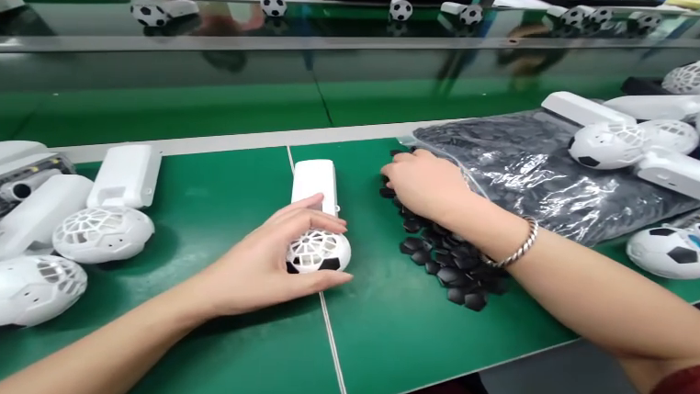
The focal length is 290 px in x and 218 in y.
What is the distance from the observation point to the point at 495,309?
26.6cm

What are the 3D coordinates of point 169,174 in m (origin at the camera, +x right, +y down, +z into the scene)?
(-0.211, -0.037, 0.345)

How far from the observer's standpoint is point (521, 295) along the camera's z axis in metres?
0.277

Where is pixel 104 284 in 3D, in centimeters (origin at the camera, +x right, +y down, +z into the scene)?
(-21.3, 10.0, 26.5)

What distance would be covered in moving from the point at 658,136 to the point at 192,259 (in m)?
0.508

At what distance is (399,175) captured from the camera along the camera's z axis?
274mm

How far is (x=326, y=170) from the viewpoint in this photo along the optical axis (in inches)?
12.71

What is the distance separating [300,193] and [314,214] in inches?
2.86

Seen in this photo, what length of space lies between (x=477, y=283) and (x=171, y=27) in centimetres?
92.8

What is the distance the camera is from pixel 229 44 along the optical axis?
1231 millimetres

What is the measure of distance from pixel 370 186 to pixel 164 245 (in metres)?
0.227

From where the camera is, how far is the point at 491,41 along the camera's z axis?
8.773 ft

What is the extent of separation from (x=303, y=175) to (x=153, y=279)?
187 mm

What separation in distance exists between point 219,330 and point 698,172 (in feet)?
1.611

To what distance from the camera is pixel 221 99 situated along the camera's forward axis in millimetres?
1327

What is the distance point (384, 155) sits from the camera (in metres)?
0.375

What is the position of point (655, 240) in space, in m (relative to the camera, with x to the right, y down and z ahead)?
(0.301, 0.056, 0.272)

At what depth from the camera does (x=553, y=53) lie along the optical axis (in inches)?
68.73

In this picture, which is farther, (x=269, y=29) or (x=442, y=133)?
(x=269, y=29)
